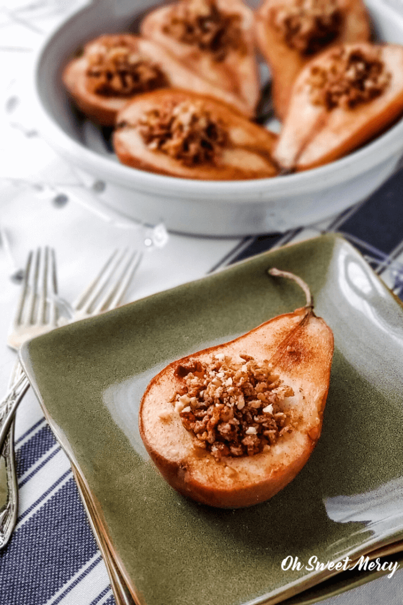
The baked pear half at (241,410) is roughly 8 centimeters across.
In this image, the depth of the pear stem is roughly 33 centimeters.
